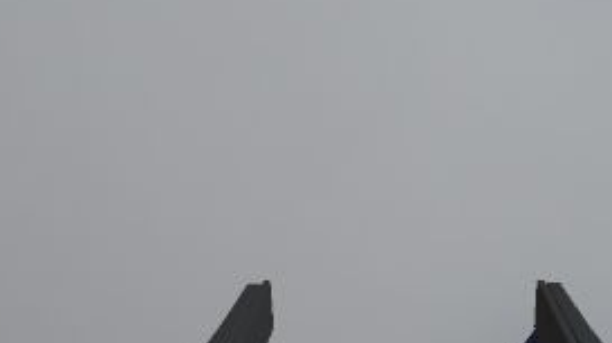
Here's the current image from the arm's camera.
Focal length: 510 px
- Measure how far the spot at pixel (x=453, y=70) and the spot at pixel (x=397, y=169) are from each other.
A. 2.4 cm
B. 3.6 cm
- B. 3.6 cm
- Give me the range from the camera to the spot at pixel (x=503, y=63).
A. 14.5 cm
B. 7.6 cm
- A. 14.5 cm
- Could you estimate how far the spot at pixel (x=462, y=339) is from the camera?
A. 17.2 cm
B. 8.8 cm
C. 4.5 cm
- A. 17.2 cm
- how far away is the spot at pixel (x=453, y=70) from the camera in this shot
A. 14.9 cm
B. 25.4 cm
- A. 14.9 cm
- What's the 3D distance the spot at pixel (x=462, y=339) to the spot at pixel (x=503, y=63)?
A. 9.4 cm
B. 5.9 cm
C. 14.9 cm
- A. 9.4 cm
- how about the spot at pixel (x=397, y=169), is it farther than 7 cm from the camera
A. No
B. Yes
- B. Yes
